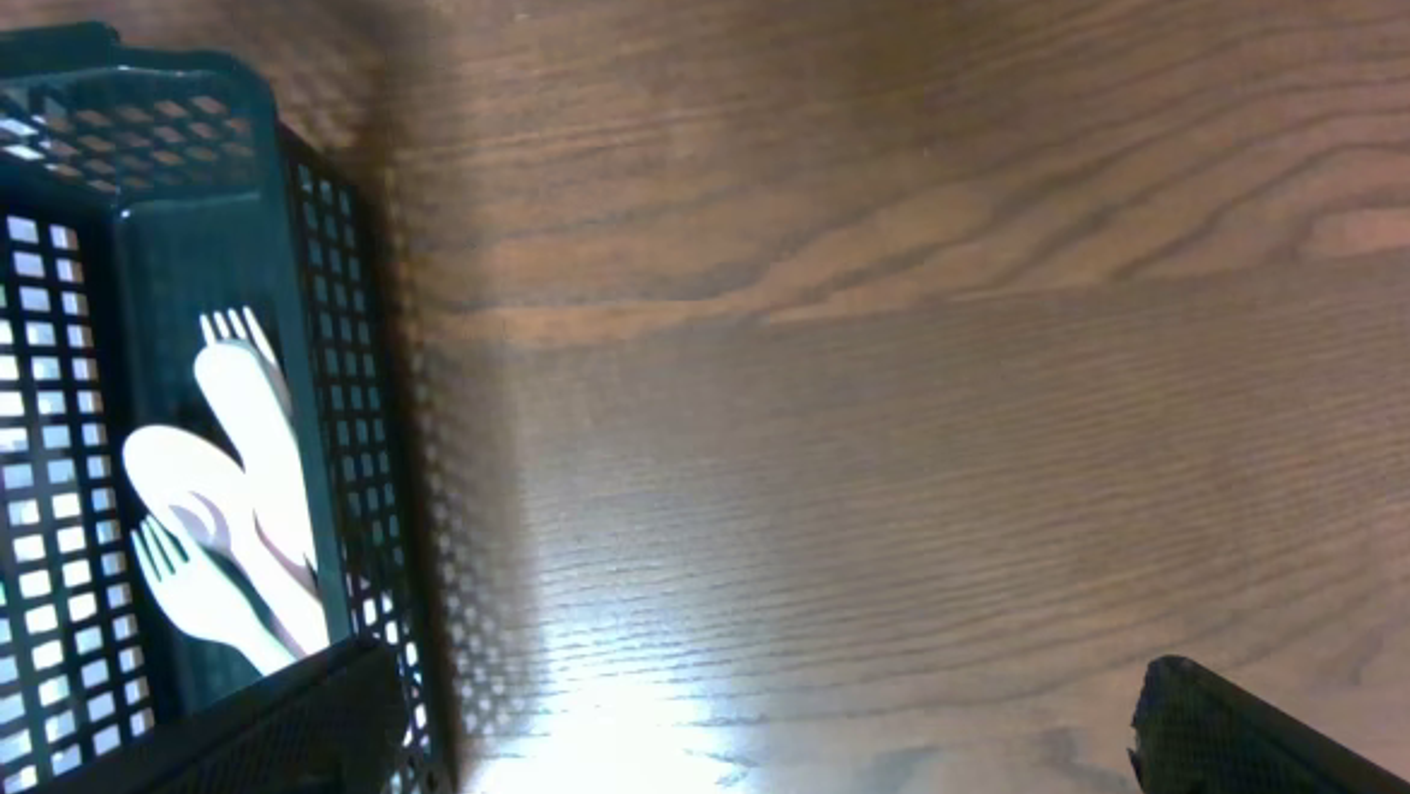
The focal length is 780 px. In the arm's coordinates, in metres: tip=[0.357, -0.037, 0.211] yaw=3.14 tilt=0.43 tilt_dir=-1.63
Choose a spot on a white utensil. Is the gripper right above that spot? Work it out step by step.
White utensil: at (200, 597)
Spot straight below the gripper: (752, 509)
Gap right in the picture ≈ -0.203 m
Gap up in the picture ≈ -0.030 m
Picture right, in the arm's axes = (cos(yaw), sin(yaw)) = (cos(3.14), sin(3.14)) = (-1.000, 0.002)
Picture up, in the arm's axes = (-sin(yaw), cos(yaw)) = (-0.002, -1.000)
Move = gap right · picture right + gap up · picture up = -0.203 · (-1.000, 0.002) + (-0.030) · (-0.002, -1.000) = (0.203, 0.030) m
Target = tip + move = (0.357, -0.037) + (0.203, 0.030) = (0.560, -0.007) m
Length of the move = √(0.203² + 0.030²) = 0.205 m
Lined up (within 0.02 m)? 0.205 ≥ 0.02, so no
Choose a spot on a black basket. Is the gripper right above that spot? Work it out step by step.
Black basket: at (179, 217)
Spot straight below the gripper: (752, 509)
Gap right in the picture ≈ -0.227 m
Gap up in the picture ≈ 0.115 m
Picture right, in the arm's axes = (cos(yaw), sin(yaw)) = (cos(3.14), sin(3.14)) = (-1.000, 0.002)
Picture up, in the arm's axes = (-sin(yaw), cos(yaw)) = (-0.002, -1.000)
Move = gap right · picture right + gap up · picture up = -0.227 · (-1.000, 0.002) + 0.115 · (-0.002, -1.000) = (0.227, -0.115) m
Target = tip + move = (0.357, -0.037) + (0.227, -0.115) = (0.584, -0.152) m
Length of the move = √(0.227² + (-0.115)²) = 0.254 m
Lined up (within 0.02 m)? 0.254 ≥ 0.02, so no
